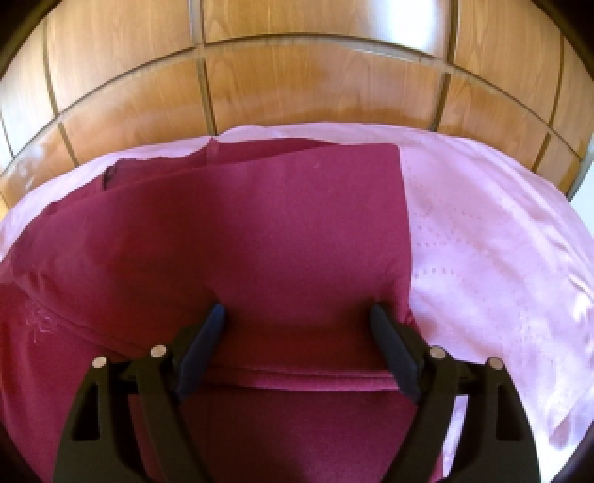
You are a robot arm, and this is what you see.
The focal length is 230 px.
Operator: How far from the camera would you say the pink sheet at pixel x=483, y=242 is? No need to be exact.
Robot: 14 cm
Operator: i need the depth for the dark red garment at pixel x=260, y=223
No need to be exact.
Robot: 12 cm
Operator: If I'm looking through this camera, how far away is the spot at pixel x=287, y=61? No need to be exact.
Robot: 24 cm
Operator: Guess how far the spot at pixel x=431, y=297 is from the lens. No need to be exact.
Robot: 12 cm
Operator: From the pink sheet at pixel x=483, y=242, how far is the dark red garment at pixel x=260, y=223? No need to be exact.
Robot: 18 cm
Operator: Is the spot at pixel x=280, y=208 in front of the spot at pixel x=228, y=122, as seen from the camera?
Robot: Yes
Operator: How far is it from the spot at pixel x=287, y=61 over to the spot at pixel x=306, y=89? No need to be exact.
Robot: 5 cm
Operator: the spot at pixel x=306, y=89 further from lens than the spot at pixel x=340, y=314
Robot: Yes
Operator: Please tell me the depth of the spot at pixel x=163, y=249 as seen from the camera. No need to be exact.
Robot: 11 cm
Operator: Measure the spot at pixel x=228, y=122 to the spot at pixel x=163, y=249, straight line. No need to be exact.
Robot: 29 cm
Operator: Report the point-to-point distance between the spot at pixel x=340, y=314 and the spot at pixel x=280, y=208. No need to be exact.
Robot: 6 cm
